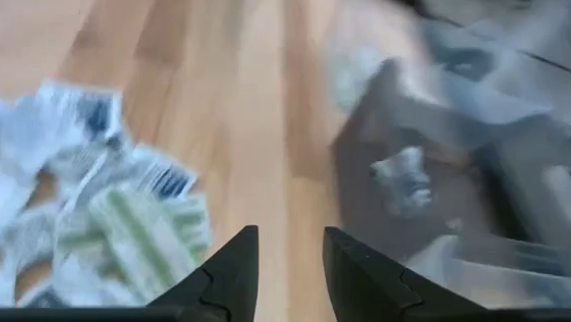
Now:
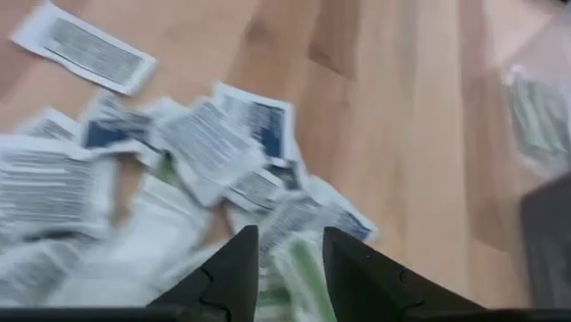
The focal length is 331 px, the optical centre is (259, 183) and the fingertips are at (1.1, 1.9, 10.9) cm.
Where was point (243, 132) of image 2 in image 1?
[70, 115]
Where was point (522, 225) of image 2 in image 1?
[335, 162]
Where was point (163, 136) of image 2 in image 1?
out of view
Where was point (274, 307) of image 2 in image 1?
[95, 244]
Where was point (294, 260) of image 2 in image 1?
[111, 206]
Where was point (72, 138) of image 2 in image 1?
out of view
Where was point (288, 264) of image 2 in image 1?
[105, 210]
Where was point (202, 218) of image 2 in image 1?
[26, 184]
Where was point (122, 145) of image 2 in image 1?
out of view
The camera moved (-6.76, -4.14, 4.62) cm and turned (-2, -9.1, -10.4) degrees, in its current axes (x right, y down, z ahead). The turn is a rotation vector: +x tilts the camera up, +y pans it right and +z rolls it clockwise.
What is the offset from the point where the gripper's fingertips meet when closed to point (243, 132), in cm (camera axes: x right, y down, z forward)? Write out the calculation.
Same point in image 1: (70, 115)
Lens distortion: small
Without the rotation = (70, 115) rotated by (2, 9.1, 10.4) degrees = (148, 82)
Disparity in x = 148 − 243 = -95 px
Pixels from centre = 148 − 259 = -111 px
Depth = (focal length × move right − pixels from centre × move ahead) ÷ disparity = (331 × (-6.76) − (-111) × 4.62) ÷ (-95) = (-2237.56 − (-512.82)) ÷ (-95) = -1724.74 ÷ (-95) = 18.2 cm
Right of the camera = (x − centre x) × depth ÷ focal length = (243 − 259) × 18.2 ÷ 331 = -0.9 cm
Down from the camera = (y − centre y) × depth ÷ focal length = (132 − 183) × 18.2 ÷ 331 = -2.8 cm
From the fingertips = (right, down, depth) − fingertips = (-0.9, -2.8, 18.2) − (1.1, 1.9, 10.9) = (-2.0, -4.7, 7.3) cm
Is that point where the fingertips would close? no
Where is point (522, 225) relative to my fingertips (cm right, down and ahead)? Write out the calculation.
Same point in image 1: (335, 162)
Lens distortion: small
Without the rotation = (335, 162) rotated by (2, 9.1, 10.4) degrees = (397, 169)
Disparity in x = 397 − 522 = -125 px
Pixels from centre = 397 − 259 = 138 px
Depth = (focal length × move right − pixels from centre × move ahead) ÷ disparity = (331 × (-6.76) − 138 × 4.62) ÷ (-125) = (-2237.56 − 637.56) ÷ (-125) = -2875.12 ÷ (-125) = 23.0 cm
Right of the camera ≈ 18.5 cm
Down from the camera ≈ 3.0 cm
From the fingertips = (right, down, depth) − fingertips = (18.5, 3.0, 23.0) − (1.1, 1.9, 10.9) = (17.4, 1.1, 12.1) cm
Is that point where the fingertips would close? no
